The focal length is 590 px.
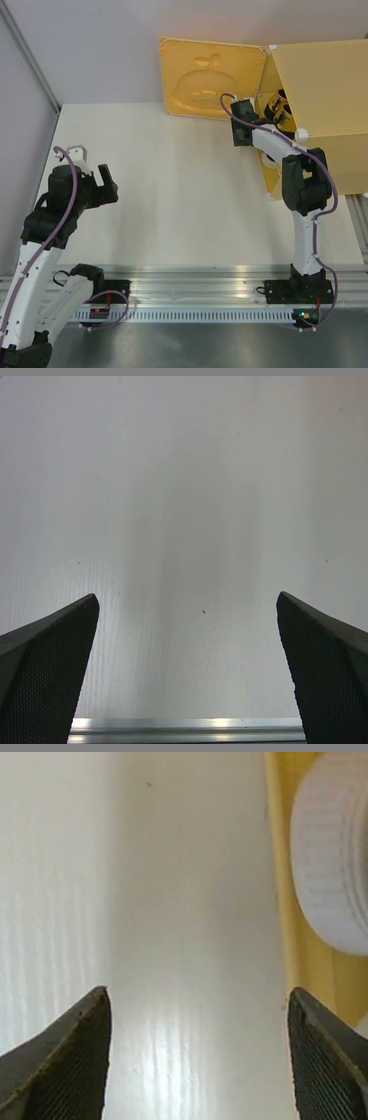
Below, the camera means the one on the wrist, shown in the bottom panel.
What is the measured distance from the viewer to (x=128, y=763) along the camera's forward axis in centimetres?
18.6

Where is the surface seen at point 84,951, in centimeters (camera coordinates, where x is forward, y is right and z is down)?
(19.3, -3.2, 0.5)

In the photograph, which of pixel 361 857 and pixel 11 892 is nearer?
pixel 361 857

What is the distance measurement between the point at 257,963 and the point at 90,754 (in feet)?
0.294

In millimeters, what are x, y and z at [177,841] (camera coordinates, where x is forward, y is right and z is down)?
(193, -2, -31)

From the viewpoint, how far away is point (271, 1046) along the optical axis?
0.211m

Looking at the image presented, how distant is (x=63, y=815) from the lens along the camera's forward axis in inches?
7.27

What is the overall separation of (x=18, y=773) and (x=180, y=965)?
0.263 feet

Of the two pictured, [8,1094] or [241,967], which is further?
[241,967]

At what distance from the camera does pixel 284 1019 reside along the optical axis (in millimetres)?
210

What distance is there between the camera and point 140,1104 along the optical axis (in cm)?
20.5

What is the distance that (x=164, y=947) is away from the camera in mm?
198

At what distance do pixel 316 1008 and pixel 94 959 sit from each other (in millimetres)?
89

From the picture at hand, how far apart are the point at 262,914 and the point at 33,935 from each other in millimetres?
77

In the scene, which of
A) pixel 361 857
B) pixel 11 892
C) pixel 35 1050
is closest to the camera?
pixel 35 1050

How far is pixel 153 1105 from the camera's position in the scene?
20.6 centimetres

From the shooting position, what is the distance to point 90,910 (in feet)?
0.627

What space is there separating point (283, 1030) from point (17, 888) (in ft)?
0.343

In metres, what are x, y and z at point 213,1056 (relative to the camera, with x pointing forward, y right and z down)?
(0.207, 0.010, 0.042)

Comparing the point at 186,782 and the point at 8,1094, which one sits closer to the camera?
the point at 8,1094

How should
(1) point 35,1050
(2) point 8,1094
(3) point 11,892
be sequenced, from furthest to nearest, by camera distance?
(3) point 11,892
(1) point 35,1050
(2) point 8,1094

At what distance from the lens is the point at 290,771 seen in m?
0.193
